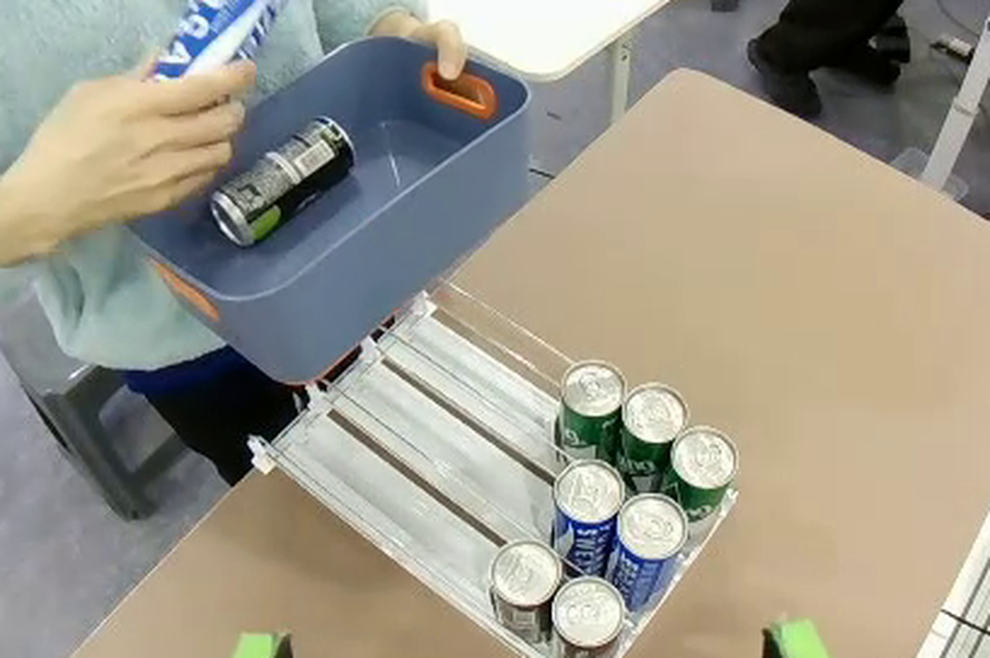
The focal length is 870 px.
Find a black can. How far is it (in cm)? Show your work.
Position in the image: (281, 185)
Opposite edges: (220, 230), (346, 135)
Size in pixels = √((346 - 220)² + (230 - 135)²) = 158 px
Physical size ≈ 12.5 cm
Distance = focal length × physical size / size in pixels = 870 × 12.5 / 158 = 68.8 cm
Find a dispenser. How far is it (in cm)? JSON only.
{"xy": [419, 424], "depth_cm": 82.1}
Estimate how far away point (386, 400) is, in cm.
83.6
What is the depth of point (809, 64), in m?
2.261
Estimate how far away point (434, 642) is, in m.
0.715
